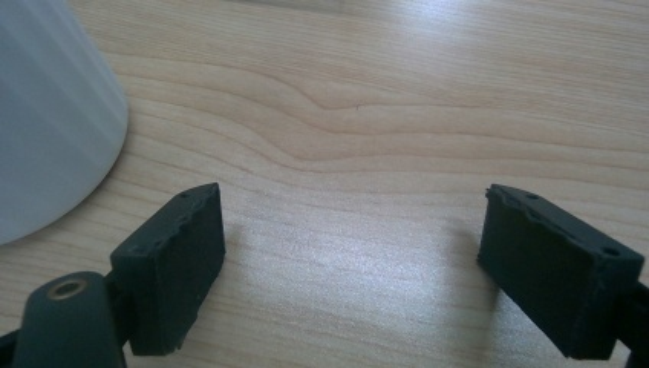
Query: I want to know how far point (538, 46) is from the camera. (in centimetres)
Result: 14.8 centimetres
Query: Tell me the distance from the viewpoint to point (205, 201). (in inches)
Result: 3.1 inches
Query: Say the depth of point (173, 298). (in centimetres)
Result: 6.5 centimetres
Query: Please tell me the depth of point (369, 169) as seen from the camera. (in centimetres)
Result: 11.8 centimetres
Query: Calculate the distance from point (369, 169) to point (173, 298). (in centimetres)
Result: 7.5 centimetres
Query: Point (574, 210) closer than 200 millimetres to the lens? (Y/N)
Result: Y
